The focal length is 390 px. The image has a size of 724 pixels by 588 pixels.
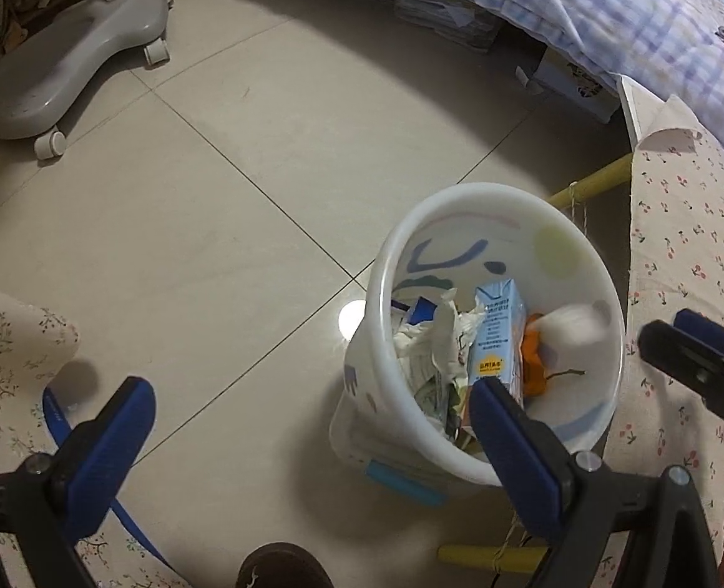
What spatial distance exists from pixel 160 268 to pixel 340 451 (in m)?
0.368

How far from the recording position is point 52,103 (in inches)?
19.09

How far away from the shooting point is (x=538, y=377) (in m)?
0.284

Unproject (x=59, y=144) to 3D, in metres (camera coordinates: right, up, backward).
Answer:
(-0.578, 0.289, -0.531)

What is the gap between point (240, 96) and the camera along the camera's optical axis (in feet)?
2.108

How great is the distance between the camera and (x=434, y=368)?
24.5cm

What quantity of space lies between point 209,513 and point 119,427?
0.428m

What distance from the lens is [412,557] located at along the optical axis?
418mm

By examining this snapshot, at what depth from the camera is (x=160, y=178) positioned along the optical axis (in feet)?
1.826

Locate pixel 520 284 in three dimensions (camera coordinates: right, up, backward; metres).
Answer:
(0.137, 0.006, -0.310)

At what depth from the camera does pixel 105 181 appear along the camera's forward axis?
54.2cm

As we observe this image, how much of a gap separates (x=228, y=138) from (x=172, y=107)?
0.160 meters

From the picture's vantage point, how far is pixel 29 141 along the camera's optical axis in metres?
0.550

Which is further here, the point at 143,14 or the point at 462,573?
the point at 143,14

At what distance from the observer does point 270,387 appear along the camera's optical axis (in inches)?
18.60

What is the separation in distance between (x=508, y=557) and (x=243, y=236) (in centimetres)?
53.9

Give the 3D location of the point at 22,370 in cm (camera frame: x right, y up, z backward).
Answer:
(-35.4, -8.9, -28.3)

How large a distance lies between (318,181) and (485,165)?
1.018 ft

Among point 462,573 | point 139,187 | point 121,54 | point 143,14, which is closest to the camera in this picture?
point 462,573

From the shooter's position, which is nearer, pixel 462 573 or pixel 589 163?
pixel 462 573

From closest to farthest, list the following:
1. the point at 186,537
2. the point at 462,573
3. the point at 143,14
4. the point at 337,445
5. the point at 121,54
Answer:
the point at 337,445
the point at 186,537
the point at 462,573
the point at 143,14
the point at 121,54

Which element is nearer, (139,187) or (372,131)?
(139,187)

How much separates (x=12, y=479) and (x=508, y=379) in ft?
0.855
